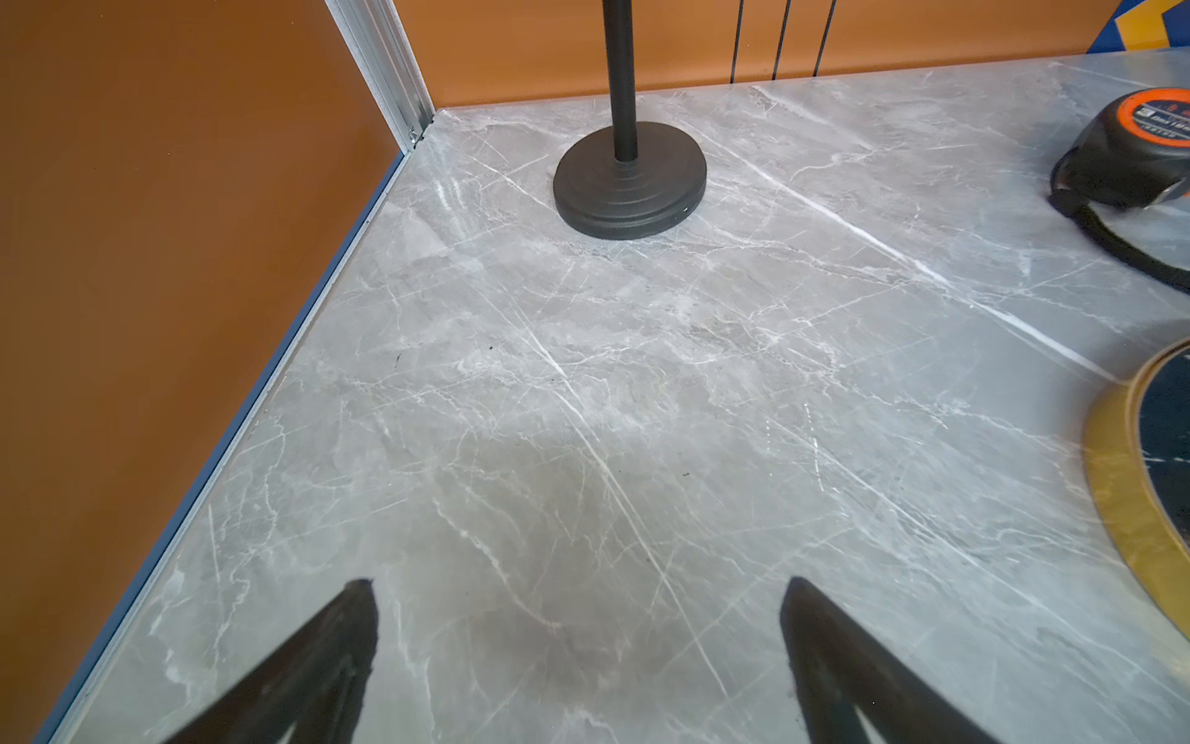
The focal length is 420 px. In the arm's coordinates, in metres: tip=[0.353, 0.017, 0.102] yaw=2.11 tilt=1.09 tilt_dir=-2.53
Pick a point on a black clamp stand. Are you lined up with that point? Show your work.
Black clamp stand: pixel (628, 187)
Where the gripper would land, going straight down: (614, 636)
Offset right in the picture: about 0.022 m
Offset up in the picture: about 0.242 m
Picture right, in the arm's axes = (cos(yaw), sin(yaw)) = (cos(2.11), sin(2.11)) = (-0.513, 0.858)
Picture up, in the arm's axes = (-sin(yaw), cos(yaw)) = (-0.858, -0.513)
Move = offset right * picture right + offset up * picture up = 0.022 * (-0.513, 0.858) + 0.242 * (-0.858, -0.513) = (-0.219, -0.105) m
Goal = tip + move = (0.353, 0.017) + (-0.219, -0.105) = (0.134, -0.088) m
Distance to move = sqrt((-0.219)^2 + (-0.105)^2) = 0.243 m
Lined up (within 0.02 m)? 0.243 >= 0.02, so no
